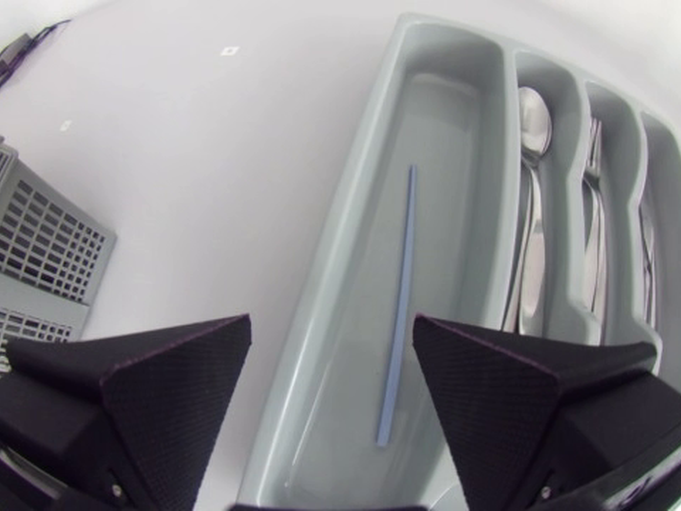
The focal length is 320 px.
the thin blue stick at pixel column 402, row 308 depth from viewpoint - 7.2 inches
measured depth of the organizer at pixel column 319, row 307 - 5.7 inches
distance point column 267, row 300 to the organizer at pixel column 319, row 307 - 2.3 inches
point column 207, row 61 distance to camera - 10.8 inches
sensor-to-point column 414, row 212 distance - 8.0 inches
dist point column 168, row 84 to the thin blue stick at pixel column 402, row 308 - 12.3 inches
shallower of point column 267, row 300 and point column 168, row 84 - point column 267, row 300
